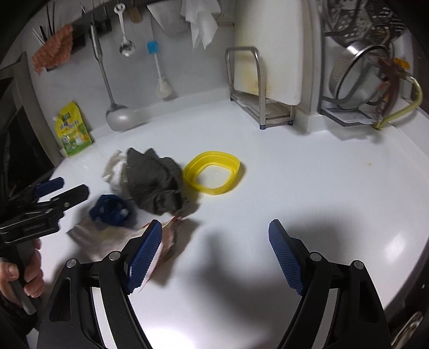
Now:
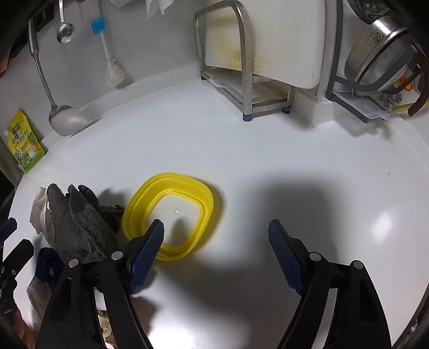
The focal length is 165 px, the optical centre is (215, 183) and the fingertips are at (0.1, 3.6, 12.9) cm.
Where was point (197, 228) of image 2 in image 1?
[228, 181]
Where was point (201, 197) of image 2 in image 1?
[232, 166]
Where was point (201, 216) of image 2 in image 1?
[231, 175]
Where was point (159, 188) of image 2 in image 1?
[206, 160]
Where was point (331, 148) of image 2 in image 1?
[319, 147]
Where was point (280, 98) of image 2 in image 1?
[286, 114]
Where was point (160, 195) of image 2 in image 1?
[205, 165]
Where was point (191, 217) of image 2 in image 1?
[225, 175]
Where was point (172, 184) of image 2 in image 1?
[214, 158]
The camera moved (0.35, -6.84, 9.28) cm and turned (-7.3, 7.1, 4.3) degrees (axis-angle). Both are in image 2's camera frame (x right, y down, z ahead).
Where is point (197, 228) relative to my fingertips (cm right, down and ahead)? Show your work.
In image 1: (228, 181)
Lens distortion: small
Corrected for the turn = (228, 181) rotated by (7.3, -7.1, -4.3) degrees = (207, 160)
Disparity in y = 160 − 228 = -68 px
Pixels from centre = 160 − 183 = -23 px
Depth = (focal length × move down − pixels from centre × move ahead) / disparity = (165 × (-6.84) − (-23) × 9.28) / (-68) = (-1128.6 − (-213.44)) / (-68) = -915.16 / (-68) = 13.5 cm
Right of the camera = (x − centre x) × depth / focal length = (197 − 215) × 13.5 / 165 = -1.5 cm
Down from the camera = (y − centre y) × depth / focal length = (228 − 183) × 13.5 / 165 = 3.7 cm
From the fingertips = (right, down, depth) − fingertips = (-1.5, 3.7, 13.5) − (0.1, 3.6, 12.9) = (-1.6, 0.1, 0.6) cm
If I closed now, would that point be between the fingertips? maybe
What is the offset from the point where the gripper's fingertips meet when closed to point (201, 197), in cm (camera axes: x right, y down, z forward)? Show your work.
In image 1: (232, 166)
Lens distortion: small
Corrected for the turn = (232, 166) rotated by (7.3, -7.1, -4.3) degrees = (209, 144)
Disparity in y = 144 − 197 = -53 px
Pixels from centre = 144 − 183 = -39 px
Depth = (focal length × move down − pixels from centre × move ahead) / disparity = (165 × (-6.84) − (-39) × 9.28) / (-53) = (-1128.6 − (-361.92)) / (-53) = -766.68 / (-53) = 14.5 cm
Right of the camera = (x − centre x) × depth / focal length = (201 − 215) × 14.5 / 165 = -1.2 cm
Down from the camera = (y − centre y) × depth / focal length = (197 − 183) × 14.5 / 165 = 1.2 cm
From the fingertips = (right, down, depth) − fingertips = (-1.2, 1.2, 14.5) − (0.1, 3.6, 12.9) = (-1.3, -2.4, 1.6) cm
If I closed now, would that point be between the fingertips? no
